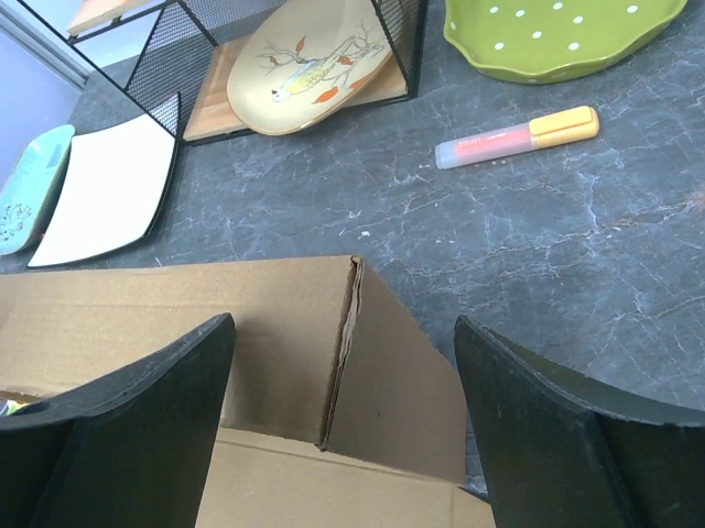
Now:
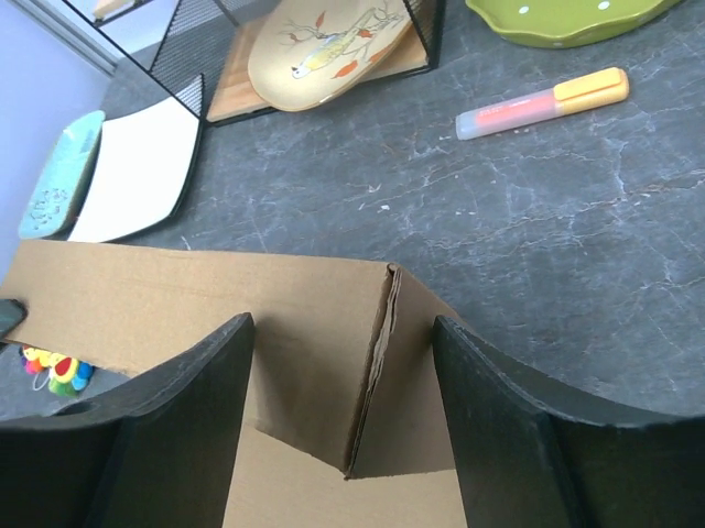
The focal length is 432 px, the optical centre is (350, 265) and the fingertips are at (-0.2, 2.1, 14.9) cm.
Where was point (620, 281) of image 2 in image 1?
[595, 311]
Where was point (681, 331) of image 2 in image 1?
[652, 361]
